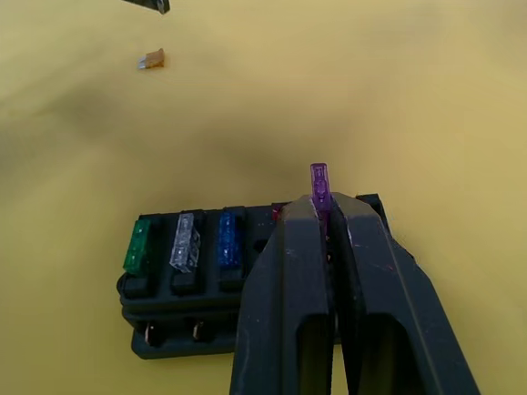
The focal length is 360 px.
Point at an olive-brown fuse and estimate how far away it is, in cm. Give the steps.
Position in the image: (151, 59)
Endpoints: (139, 61), (164, 57)
Apparent size = sqrt((164 - 139)**2 + (61 - 57)**2) = 25 px
Actual size ~ 1.9 cm
Distance from the camera = focal length * actual size / apparent size = 360 * 1.9 / 25 = 27.4 cm
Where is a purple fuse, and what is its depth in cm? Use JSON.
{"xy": [319, 187], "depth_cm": 9.7}
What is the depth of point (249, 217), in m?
0.141
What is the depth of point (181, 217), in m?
0.133
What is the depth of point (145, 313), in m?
0.122
